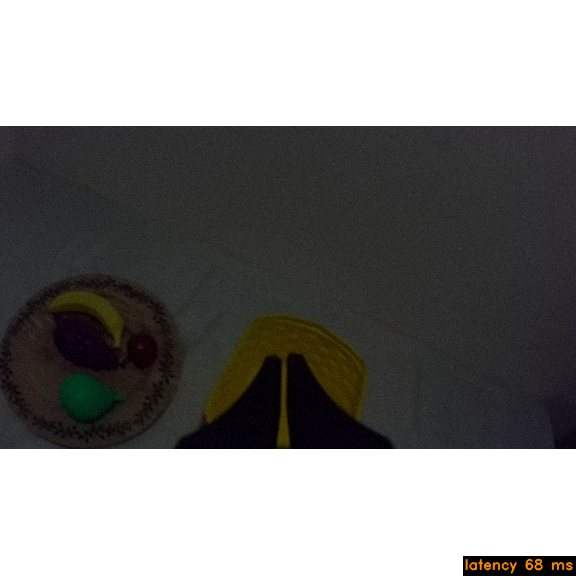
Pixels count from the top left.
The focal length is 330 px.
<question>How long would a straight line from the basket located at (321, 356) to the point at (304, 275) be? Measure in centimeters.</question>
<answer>20.1</answer>
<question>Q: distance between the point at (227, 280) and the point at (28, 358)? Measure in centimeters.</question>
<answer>38.7</answer>
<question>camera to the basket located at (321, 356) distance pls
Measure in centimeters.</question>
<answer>50.2</answer>
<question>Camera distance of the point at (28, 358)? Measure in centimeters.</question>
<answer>37.5</answer>
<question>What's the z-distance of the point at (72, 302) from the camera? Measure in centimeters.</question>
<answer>43.8</answer>
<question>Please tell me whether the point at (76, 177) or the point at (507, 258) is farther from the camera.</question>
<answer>point at (76, 177)</answer>
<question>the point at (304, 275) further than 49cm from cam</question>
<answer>Yep.</answer>
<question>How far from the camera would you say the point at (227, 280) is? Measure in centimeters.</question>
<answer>62.1</answer>
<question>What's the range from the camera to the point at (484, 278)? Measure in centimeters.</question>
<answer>55.3</answer>
